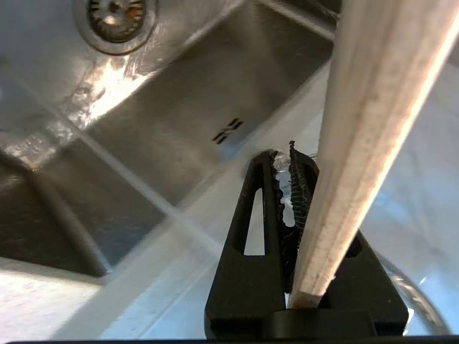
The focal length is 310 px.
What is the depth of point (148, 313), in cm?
44.8
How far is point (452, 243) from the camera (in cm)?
48.7
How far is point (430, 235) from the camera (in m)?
0.494
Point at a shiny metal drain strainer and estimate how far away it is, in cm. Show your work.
Position in the image: (116, 22)
Endpoints: (77, 27), (153, 27)
Span in pixels = 153 - 77 = 76 px
True span ≈ 10.5 cm
Depth = focal length × true span / span in pixels = 310 × 10.5 / 76 = 42.8 cm
